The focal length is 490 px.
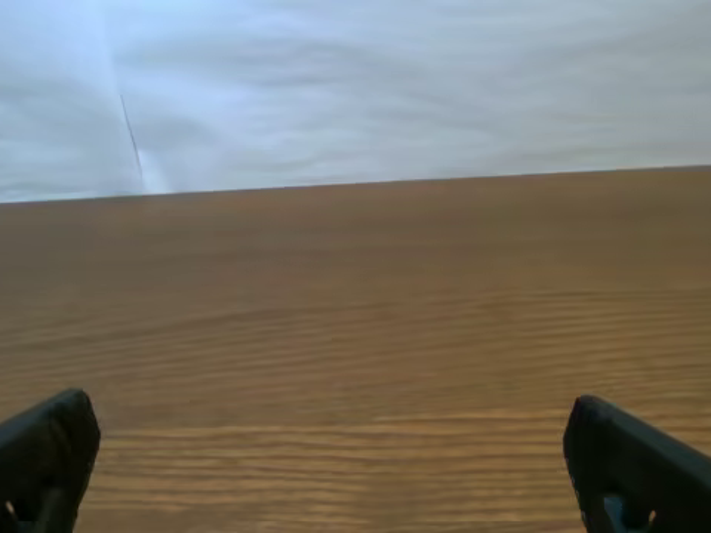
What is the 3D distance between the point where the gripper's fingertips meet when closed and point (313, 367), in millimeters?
258

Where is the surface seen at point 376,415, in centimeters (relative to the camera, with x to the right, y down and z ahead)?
(1.4, 9.7, 31.5)

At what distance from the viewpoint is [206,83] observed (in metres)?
0.55

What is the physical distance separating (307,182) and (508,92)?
266 millimetres

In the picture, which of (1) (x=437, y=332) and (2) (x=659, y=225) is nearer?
(1) (x=437, y=332)

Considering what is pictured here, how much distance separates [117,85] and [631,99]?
609 mm

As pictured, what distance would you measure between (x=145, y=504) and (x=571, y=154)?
23.81 inches

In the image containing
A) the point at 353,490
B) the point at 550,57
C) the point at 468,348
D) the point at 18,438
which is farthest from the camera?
the point at 550,57

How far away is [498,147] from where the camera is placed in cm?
62.0

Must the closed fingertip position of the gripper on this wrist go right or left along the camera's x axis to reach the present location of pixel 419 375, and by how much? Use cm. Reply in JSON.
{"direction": "right", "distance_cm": 5.0}

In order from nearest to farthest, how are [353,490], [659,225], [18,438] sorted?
[18,438] → [353,490] → [659,225]

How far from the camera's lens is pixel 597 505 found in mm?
90

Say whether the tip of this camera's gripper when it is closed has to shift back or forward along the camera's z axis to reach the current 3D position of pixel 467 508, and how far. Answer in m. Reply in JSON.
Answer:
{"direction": "forward", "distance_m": 0.163}

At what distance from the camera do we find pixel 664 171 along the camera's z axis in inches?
25.31

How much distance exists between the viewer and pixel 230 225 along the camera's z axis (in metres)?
0.54

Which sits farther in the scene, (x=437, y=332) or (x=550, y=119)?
(x=550, y=119)

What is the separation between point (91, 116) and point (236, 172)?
182 millimetres

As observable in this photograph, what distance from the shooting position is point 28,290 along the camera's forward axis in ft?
1.45

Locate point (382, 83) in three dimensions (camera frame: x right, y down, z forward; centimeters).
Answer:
(3.1, -21.2, 56.7)

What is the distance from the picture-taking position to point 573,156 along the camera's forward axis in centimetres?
63.4

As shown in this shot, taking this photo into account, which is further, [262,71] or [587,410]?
[262,71]

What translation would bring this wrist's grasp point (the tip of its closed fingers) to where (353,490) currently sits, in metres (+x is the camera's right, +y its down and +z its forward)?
(0.004, 0.095, 0.172)

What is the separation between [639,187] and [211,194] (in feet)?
1.73

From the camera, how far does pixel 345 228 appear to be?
1.746 ft

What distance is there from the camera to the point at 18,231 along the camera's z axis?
0.54 metres

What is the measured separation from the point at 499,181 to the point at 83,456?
60.2 centimetres

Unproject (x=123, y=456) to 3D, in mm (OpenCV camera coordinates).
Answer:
(-143, 117, 288)
